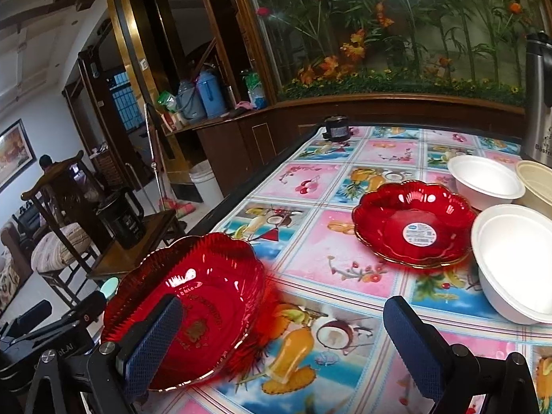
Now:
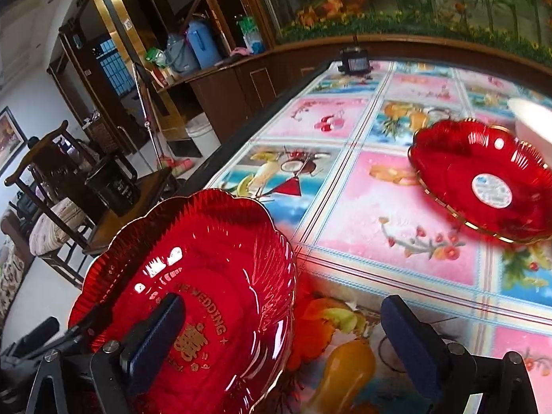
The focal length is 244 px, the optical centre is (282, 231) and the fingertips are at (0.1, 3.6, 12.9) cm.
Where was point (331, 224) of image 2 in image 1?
[296, 260]
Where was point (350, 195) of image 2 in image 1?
[311, 241]
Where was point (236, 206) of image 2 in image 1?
[233, 245]
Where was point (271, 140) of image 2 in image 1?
[262, 199]
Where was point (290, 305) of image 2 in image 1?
[263, 307]
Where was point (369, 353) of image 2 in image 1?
[310, 336]
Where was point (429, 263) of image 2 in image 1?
[357, 284]
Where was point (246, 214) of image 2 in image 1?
[239, 251]
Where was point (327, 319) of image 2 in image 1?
[286, 316]
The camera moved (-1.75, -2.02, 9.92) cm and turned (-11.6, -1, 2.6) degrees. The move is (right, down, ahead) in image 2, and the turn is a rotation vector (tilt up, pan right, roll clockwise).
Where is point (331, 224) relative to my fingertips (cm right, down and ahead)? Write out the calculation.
Match in image 1: (296, 260)
Lens distortion: small
Without the rotation = (296, 260) rotated by (11.6, 1, -2.6) degrees = (300, 210)
Disparity in x = 300 - 331 = -31 px
Pixels from centre = 300 - 282 = 18 px
Depth = (focal length * move right - pixels from centre * move ahead) / disparity = (244 * (-1.75) - 18 * 9.92) / (-31) = (-427 - 178.56) / (-31) = -605.56 / (-31) = 19.5 cm
Right of the camera = (x - centre x) * depth / focal length = (331 - 282) * 19.5 / 244 = 3.9 cm
Down from the camera = (y - centre y) * depth / focal length = (224 - 231) * 19.5 / 244 = -0.6 cm
Offset = (right, down, depth) - fingertips = (3.9, -0.6, 19.5) - (0.1, 3.6, 12.9) = (3.8, -4.2, 6.6) cm
Between the fingers? no
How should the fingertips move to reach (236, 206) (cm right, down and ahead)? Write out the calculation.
Match in image 1: (233, 245)
Lens distortion: small
Without the rotation = (233, 245) rotated by (11.6, 1, -2.6) degrees = (237, 198)
Disparity in y = 198 - 206 = -8 px, too small to triangulate
Depth by eye ~ 19.0 cm
Right of the camera = (x - centre x) * depth / focal length = (236 - 282) * 19.0 / 244 = -3.6 cm
Down from the camera = (y - centre y) * depth / focal length = (206 - 231) * 19.0 / 244 = -1.9 cm
Offset = (right, down, depth) - fingertips = (-3.6, -1.9, 19.0) - (0.1, 3.6, 12.9) = (-3.7, -5.5, 6.1) cm
Between the fingers? no
